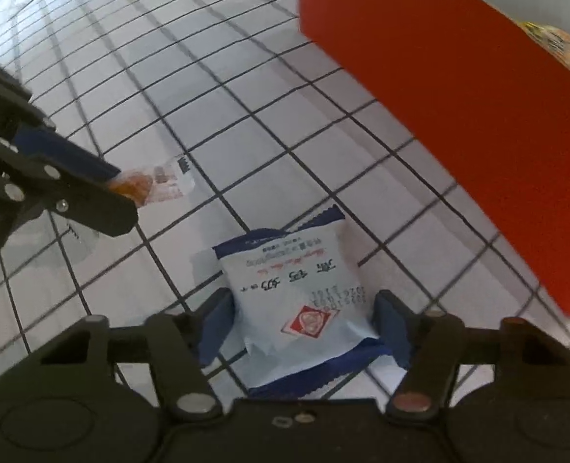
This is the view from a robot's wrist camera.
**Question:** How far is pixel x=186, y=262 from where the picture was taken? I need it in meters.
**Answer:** 0.18m

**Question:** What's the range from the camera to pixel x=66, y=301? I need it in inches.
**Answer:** 7in

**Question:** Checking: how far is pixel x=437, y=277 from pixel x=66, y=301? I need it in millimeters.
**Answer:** 199mm

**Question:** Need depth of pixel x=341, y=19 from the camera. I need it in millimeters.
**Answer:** 208mm

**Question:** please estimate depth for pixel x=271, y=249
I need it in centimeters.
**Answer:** 15cm

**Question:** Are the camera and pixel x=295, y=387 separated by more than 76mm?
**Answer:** yes

